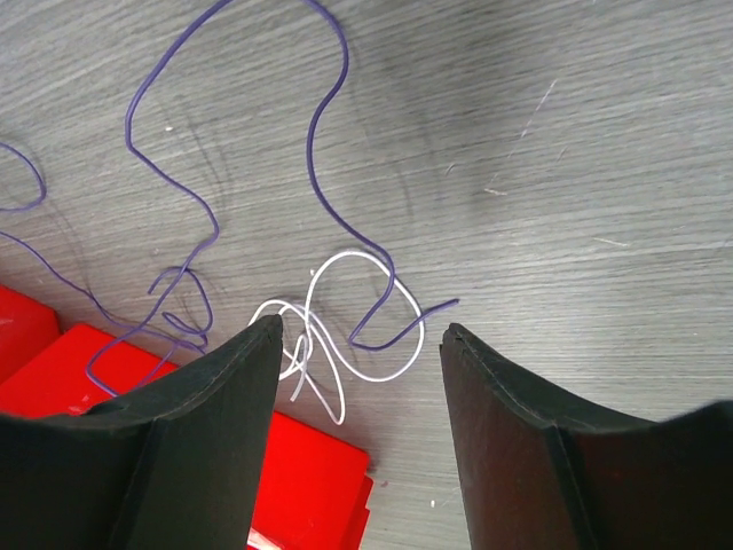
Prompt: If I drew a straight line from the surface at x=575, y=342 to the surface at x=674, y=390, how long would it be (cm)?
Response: 4.8

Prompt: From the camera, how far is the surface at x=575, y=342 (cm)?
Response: 19.7

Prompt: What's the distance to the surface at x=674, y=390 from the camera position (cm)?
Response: 19.5

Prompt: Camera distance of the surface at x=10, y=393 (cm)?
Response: 25.7

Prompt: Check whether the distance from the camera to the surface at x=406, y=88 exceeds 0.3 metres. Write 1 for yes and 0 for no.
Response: 0

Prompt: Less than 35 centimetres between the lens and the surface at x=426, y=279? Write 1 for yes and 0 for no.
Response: 1

